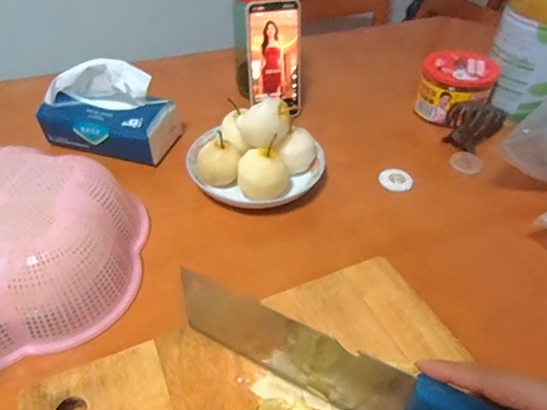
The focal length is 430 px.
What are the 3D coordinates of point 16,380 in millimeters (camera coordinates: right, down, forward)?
(-231, 157, 364)

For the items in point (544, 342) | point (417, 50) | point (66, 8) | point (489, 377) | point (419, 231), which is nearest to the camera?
point (489, 377)

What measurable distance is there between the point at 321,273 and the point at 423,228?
143mm

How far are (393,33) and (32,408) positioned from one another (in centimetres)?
88.2

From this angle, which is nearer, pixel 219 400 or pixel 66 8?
pixel 219 400

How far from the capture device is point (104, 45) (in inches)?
56.39

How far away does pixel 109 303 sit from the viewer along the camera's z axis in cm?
40.2

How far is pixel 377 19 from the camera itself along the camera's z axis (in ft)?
4.818

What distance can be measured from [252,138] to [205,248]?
0.456 ft

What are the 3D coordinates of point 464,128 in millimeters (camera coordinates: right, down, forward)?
(254, -102, 601)

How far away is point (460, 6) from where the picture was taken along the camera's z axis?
1428mm

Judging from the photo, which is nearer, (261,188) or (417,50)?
(261,188)

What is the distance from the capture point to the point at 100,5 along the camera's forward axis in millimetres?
1367

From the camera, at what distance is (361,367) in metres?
0.355

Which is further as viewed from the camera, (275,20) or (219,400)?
(275,20)

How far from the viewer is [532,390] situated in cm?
23.9

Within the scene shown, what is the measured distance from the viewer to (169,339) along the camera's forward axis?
14.43 inches

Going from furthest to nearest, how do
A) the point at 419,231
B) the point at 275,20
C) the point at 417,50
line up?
1. the point at 417,50
2. the point at 275,20
3. the point at 419,231

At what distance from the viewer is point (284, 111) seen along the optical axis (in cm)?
50.0

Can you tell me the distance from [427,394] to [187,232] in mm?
302

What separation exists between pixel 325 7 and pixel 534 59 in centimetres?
94.6

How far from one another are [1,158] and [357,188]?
41.5 centimetres

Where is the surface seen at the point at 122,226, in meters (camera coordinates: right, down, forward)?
(-0.163, 0.023, 0.451)
